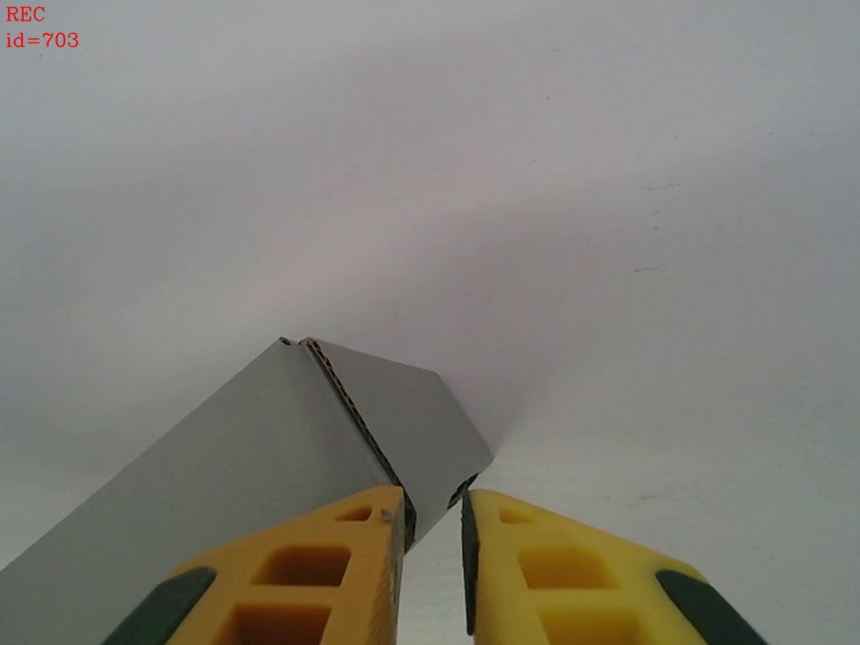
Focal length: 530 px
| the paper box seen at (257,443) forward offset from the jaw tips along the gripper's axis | 24 millimetres |
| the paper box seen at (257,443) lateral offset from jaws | 40 millimetres to the left |
